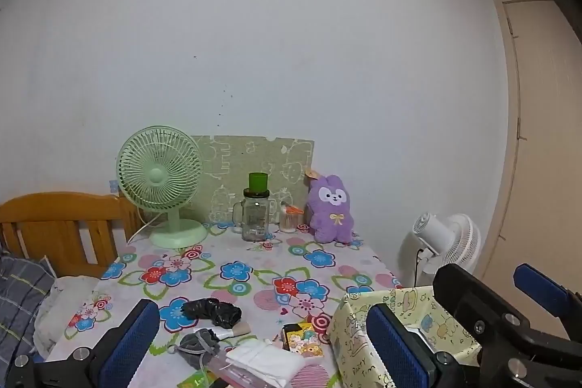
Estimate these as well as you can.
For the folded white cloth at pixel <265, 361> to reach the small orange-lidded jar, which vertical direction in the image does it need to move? up
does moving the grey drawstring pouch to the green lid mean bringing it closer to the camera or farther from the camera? farther
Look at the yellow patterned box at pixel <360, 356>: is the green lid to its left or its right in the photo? left
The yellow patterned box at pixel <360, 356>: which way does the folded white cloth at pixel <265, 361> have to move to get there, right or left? right
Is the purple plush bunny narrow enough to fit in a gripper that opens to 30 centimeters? yes
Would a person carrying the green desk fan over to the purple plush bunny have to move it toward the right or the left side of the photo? right
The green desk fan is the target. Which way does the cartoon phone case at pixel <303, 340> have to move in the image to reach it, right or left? left
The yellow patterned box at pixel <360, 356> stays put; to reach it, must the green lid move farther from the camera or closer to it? closer
